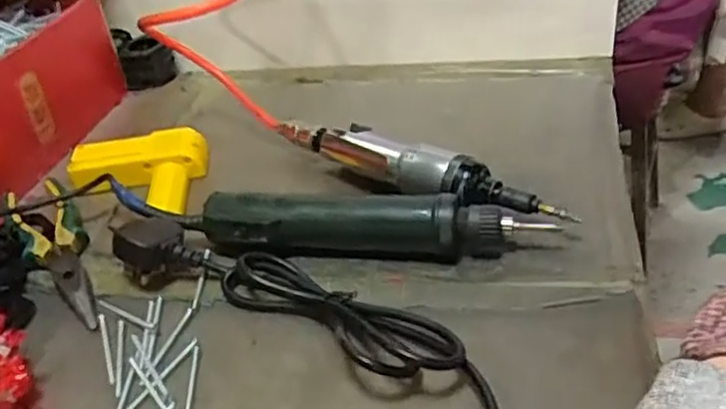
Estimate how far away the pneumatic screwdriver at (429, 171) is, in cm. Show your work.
Edge pixels: (280, 133), (580, 219)
Actual span parallel to the image plane ≈ 24.4 cm
Span in pixels = √((580 − 280)² + (219 − 133)²) = 312 px
Focal length ≈ 690 px
Depth = focal length × actual span / span in pixels = 690 × 24.4 / 312 = 54.0 cm
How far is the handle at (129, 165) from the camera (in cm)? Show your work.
Edge pixels: (79, 144), (201, 177)
Actual span parallel to the image plane ≈ 11.4 cm
Span in pixels = √((201 − 79)² + (177 − 144)²) = 126 px
Depth = focal length × actual span / span in pixels = 690 × 11.4 / 126 = 62.4 cm
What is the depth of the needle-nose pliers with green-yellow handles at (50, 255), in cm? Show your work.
Edge pixels: (47, 177), (94, 330)
Actual span parallel to the image plane ≈ 12.1 cm
Span in pixels = √((94 − 47)² + (330 − 177)²) = 160 px
Depth = focal length × actual span / span in pixels = 690 × 12.1 / 160 = 52.2 cm
